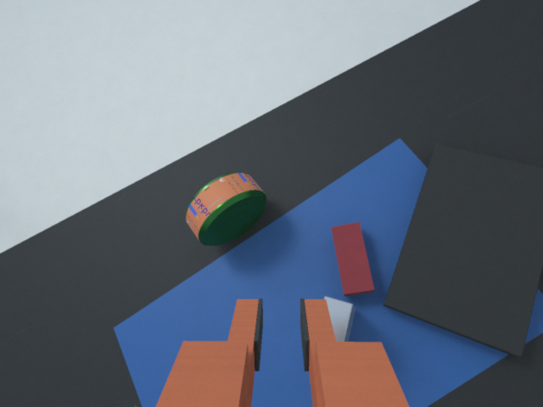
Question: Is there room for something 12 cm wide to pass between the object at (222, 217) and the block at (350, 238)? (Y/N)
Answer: N

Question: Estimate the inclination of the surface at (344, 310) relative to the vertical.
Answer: 89 deg

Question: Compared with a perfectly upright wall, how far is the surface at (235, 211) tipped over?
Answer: 0 deg

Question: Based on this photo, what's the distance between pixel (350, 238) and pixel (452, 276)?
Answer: 10 cm

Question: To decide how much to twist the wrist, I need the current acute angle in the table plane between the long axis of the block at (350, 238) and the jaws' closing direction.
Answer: 83 deg

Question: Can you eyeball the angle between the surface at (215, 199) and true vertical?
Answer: 89 deg

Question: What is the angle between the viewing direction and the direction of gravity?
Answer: 24 deg

